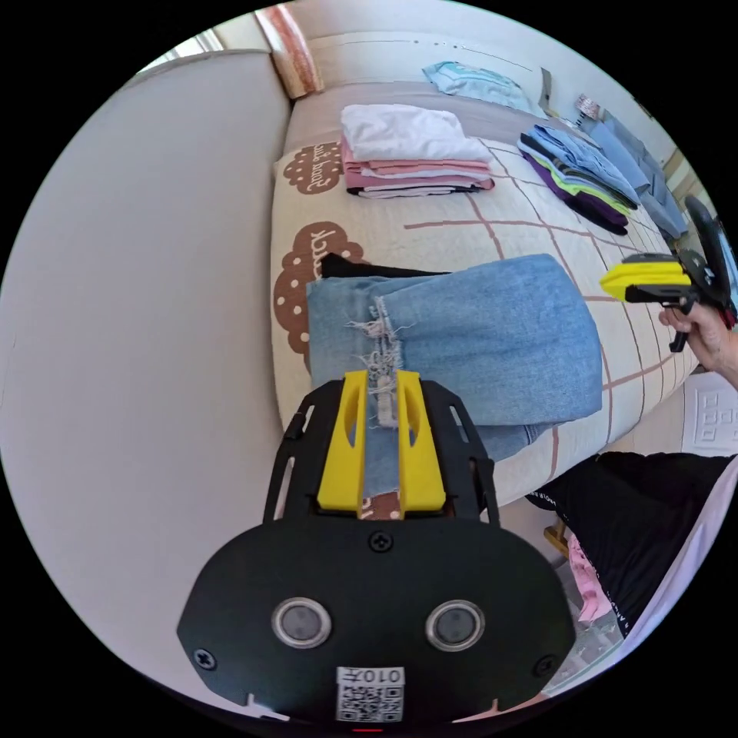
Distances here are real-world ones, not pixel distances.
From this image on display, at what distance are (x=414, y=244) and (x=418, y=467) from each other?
36.7 cm

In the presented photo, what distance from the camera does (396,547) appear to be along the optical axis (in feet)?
0.147

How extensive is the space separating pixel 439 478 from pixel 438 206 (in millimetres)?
467

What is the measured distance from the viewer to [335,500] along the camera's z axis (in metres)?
0.063

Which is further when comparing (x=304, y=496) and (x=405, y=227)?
(x=405, y=227)

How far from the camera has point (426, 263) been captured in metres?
0.321

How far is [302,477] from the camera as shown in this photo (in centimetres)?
6.8

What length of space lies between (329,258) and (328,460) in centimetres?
34.5

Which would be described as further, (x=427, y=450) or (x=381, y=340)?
(x=381, y=340)

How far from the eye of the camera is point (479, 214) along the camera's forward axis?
0.324m

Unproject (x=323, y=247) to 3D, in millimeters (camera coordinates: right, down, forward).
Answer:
(-86, -231, 339)

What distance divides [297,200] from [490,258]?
41.3 centimetres

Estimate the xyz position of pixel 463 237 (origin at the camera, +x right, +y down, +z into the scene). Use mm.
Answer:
(167, -251, 321)

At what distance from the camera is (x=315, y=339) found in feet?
0.927

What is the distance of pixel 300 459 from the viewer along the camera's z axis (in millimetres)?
74

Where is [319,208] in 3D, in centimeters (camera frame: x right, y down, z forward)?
(-10.5, -33.9, 35.0)

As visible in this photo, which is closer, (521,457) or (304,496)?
(304,496)

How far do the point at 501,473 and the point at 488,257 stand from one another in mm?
363

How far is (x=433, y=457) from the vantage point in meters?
0.076

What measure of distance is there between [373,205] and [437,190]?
136mm

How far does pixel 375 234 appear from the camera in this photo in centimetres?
33.4
